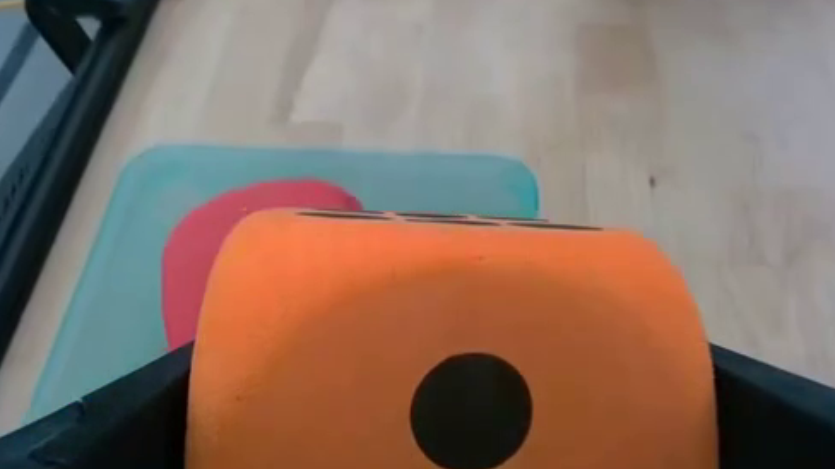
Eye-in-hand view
If I pad the canvas so the red die near x=238, y=237 ends up centred, which side needs no padding, left or right?
right
The arm must reach the orange die near x=454, y=331, starting from the red die near x=238, y=237; which direction across the image is that, left or right?
right
